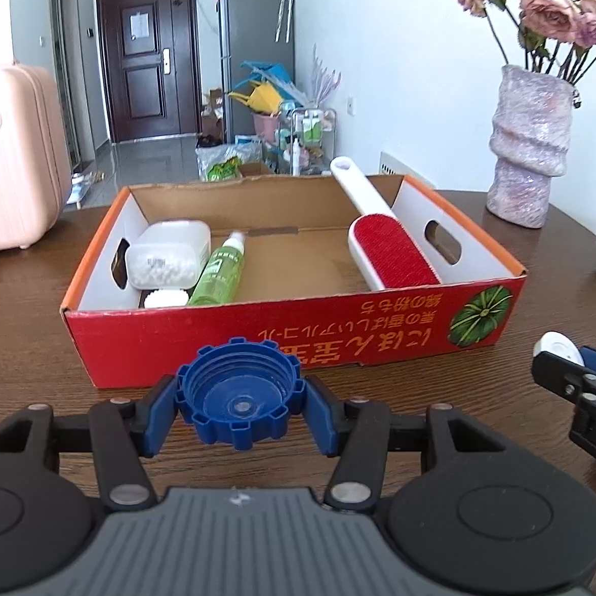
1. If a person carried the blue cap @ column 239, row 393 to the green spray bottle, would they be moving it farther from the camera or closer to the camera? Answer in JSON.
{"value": "farther"}
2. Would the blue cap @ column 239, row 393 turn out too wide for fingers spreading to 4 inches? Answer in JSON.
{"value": false}
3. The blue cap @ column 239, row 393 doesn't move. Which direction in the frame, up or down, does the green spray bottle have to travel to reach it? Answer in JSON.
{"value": "down"}
